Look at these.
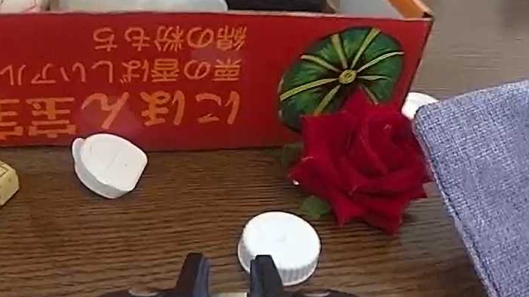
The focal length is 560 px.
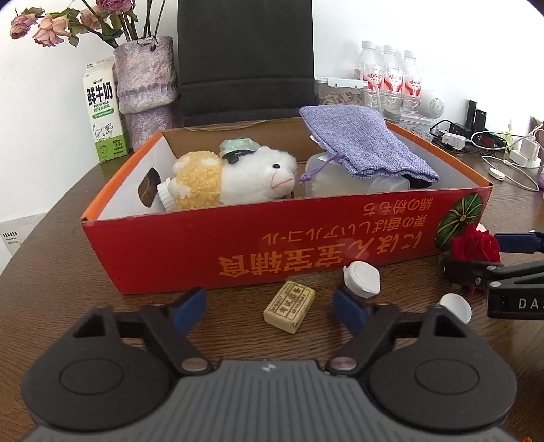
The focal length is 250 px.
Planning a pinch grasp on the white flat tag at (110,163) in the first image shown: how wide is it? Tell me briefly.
I'd estimate 3.1 centimetres.
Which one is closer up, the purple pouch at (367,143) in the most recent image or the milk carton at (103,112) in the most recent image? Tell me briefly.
That's the purple pouch.
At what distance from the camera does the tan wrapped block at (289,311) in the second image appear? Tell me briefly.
Maybe 15.0 centimetres.
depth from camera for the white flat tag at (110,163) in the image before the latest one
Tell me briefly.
22.3 centimetres from the camera.
